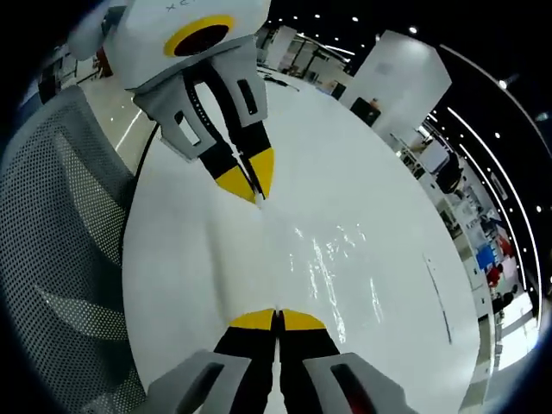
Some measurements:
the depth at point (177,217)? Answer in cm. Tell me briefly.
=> Point (177,217) is at a depth of 18 cm.
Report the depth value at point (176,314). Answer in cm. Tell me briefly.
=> From where the picture was taken, point (176,314) is about 13 cm away.
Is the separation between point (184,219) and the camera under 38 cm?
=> Yep
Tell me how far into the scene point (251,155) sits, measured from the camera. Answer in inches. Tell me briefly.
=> Point (251,155) has a depth from the camera of 5 in.
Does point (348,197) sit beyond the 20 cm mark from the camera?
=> Yep
